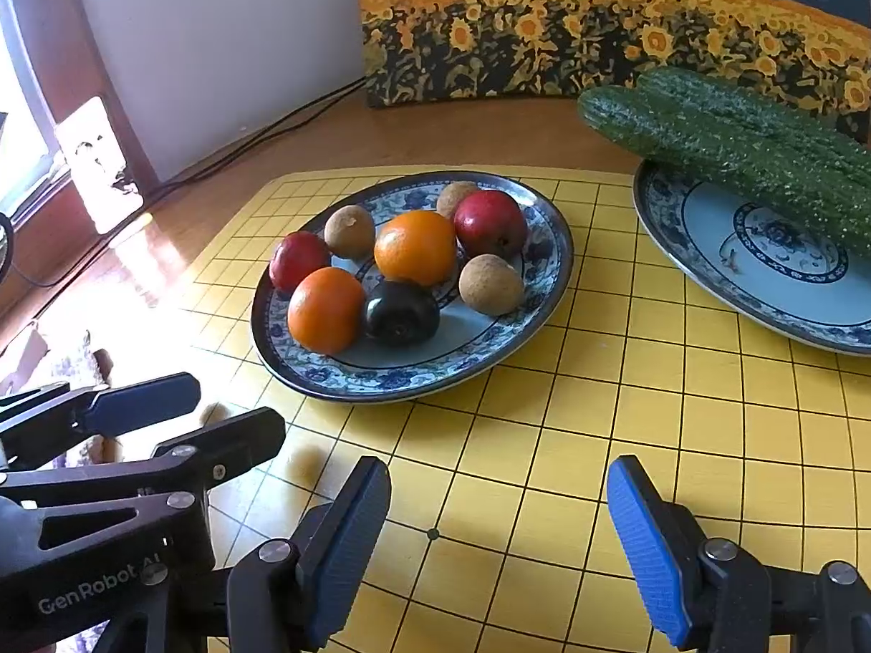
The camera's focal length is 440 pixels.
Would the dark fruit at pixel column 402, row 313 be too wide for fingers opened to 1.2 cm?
Yes
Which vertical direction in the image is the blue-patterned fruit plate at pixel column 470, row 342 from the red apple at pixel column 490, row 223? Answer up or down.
Down
